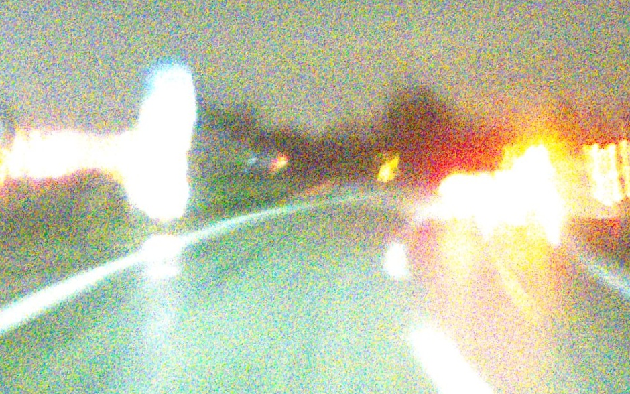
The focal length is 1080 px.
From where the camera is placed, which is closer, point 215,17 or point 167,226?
point 167,226

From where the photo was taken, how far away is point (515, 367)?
28.0 feet

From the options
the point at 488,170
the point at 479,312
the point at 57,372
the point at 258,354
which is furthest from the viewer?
the point at 488,170

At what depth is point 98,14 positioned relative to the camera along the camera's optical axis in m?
27.9

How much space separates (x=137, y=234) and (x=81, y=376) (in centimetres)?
1318

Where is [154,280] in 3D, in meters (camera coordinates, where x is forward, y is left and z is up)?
(25.29, 3.73, -1.85)

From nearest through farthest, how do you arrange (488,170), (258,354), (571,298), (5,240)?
1. (258,354)
2. (571,298)
3. (5,240)
4. (488,170)

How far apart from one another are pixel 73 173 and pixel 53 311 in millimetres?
14328

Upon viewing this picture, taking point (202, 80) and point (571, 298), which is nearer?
point (571, 298)

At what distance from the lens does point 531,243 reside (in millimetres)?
24411

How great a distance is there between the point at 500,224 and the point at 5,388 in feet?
59.8

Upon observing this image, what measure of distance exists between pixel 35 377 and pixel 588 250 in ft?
50.9

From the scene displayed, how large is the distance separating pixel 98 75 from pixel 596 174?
188 ft

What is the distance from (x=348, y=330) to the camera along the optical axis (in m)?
10.1

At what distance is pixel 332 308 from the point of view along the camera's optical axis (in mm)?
11795

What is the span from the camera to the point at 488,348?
9.46m

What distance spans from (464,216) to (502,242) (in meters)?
1.02

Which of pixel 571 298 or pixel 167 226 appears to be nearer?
pixel 571 298

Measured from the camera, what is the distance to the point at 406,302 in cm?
1249

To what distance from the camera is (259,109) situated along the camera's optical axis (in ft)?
93.5

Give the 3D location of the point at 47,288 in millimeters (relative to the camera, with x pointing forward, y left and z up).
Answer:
(13061, 3201, -1041)

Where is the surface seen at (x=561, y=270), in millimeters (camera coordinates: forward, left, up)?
(17430, -3987, -1124)

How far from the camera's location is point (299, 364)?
8.54m
